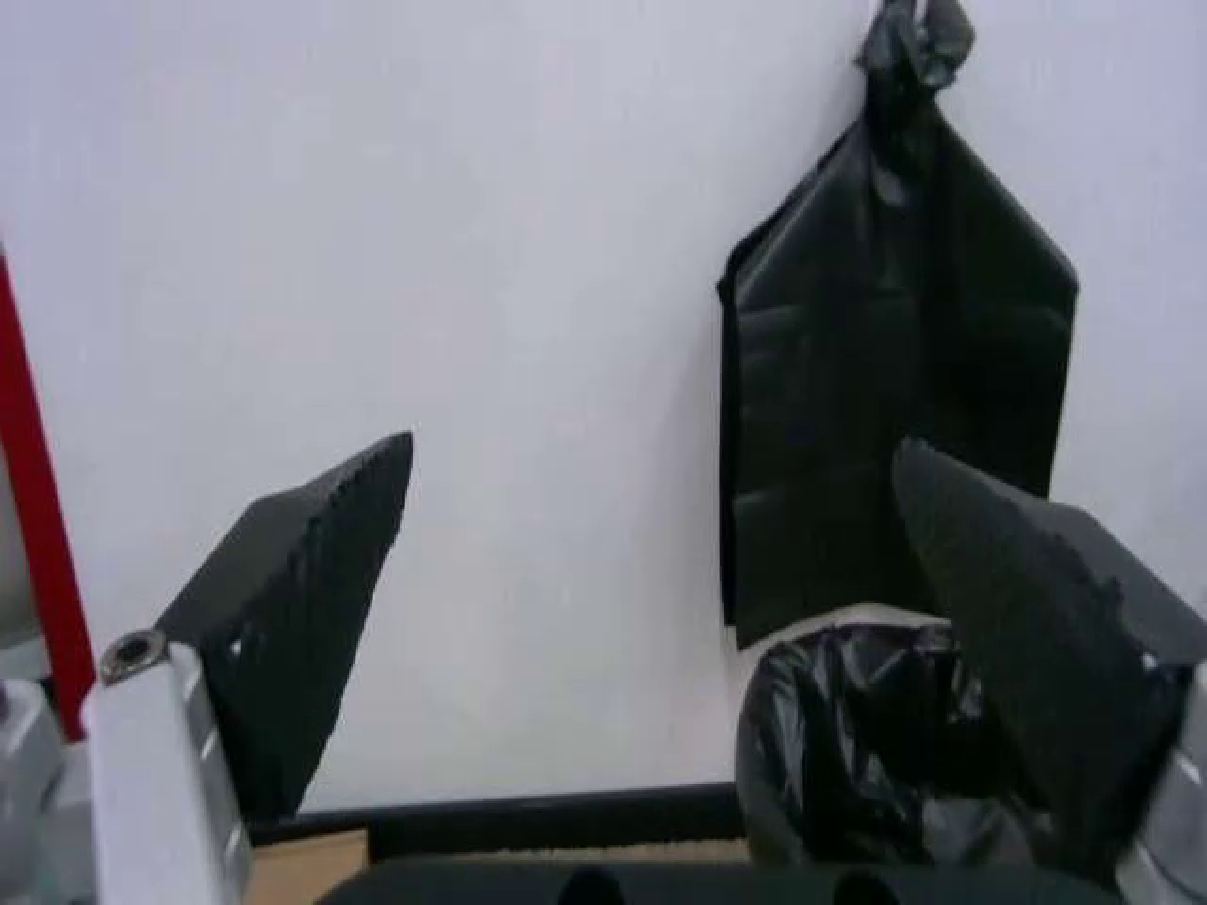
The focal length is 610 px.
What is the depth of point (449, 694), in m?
0.618
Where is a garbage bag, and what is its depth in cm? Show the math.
Location: (898, 302)
Endpoints: (723, 323), (1072, 323)
Apparent size = 1072 − 723 = 349 px
Physical size ≈ 29.2 cm
Distance = focal length × physical size ÷ apparent size = 610 × 29.2 ÷ 349 = 51.0 cm
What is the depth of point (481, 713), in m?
0.625
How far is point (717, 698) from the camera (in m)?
0.644
